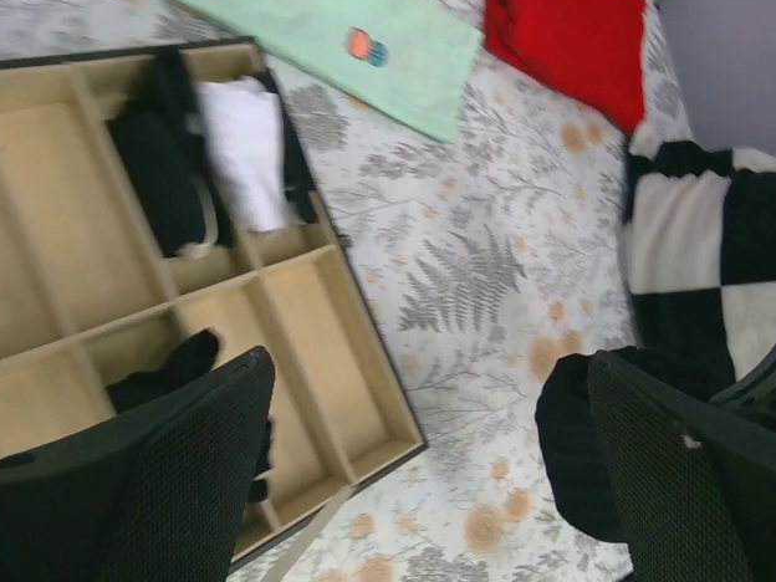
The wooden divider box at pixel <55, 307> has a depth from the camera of 30 cm.
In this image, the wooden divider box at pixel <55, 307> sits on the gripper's left.
